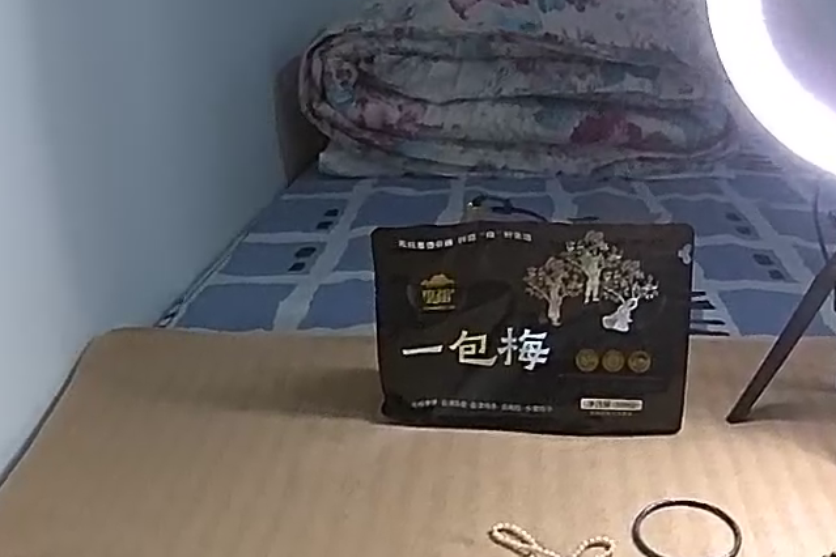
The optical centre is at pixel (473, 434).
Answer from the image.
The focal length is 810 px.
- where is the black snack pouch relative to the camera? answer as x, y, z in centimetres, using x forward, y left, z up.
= [61.8, -1.8, 4.7]
